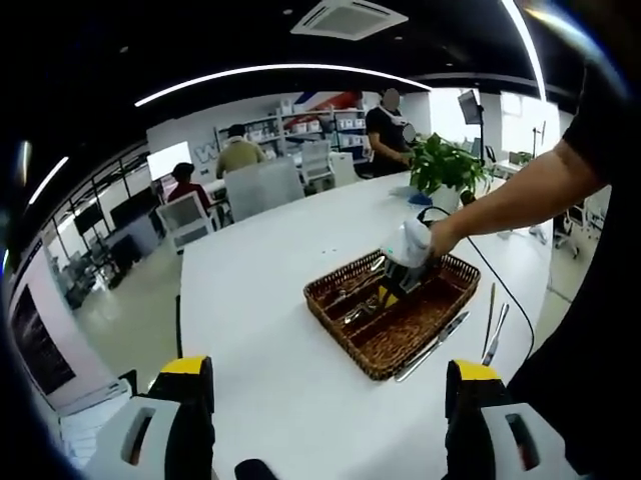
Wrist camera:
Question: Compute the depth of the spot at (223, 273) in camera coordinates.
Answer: 0.632 m.

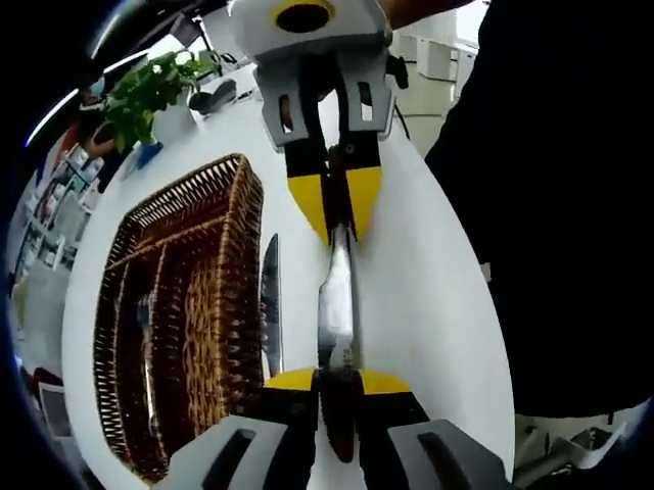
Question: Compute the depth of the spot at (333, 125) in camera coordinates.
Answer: 0.281 m.

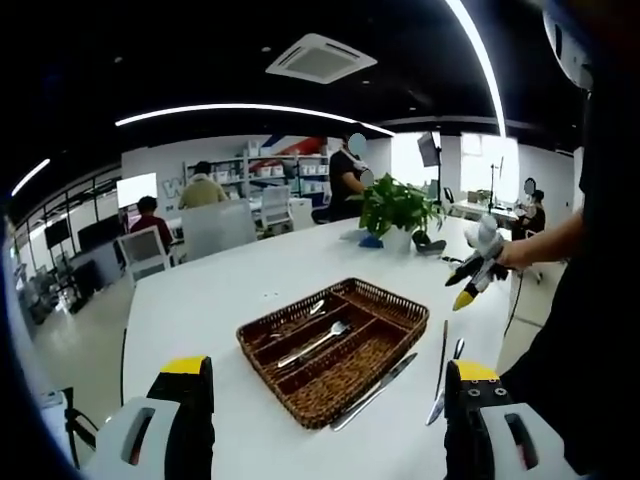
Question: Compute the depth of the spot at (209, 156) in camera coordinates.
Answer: 4.136 m.

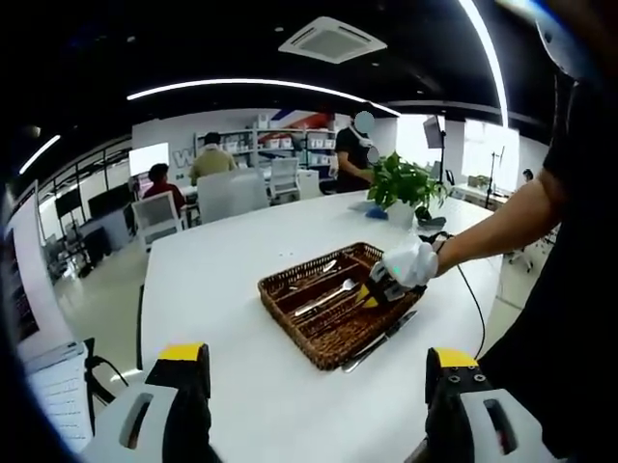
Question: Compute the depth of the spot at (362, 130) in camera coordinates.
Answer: 1.520 m.

